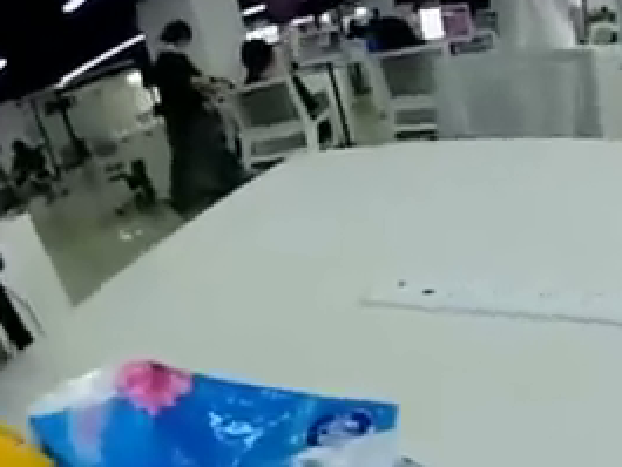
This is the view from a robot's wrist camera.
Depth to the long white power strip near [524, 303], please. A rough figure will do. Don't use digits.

Four hundred millimetres

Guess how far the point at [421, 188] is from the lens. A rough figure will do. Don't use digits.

Seven hundred thirty-six millimetres

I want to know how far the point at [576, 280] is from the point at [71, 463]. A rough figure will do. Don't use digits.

Four hundred twenty-seven millimetres

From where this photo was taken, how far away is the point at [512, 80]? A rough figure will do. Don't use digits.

One thousand one hundred thirty-nine millimetres

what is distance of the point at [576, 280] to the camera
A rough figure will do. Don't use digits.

Four hundred eleven millimetres

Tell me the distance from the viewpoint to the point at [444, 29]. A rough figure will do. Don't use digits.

Three thousand ten millimetres

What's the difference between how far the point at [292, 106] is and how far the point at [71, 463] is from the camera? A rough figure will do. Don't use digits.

Two thousand six hundred forty-four millimetres

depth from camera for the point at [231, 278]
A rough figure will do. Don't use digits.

Six hundred three millimetres

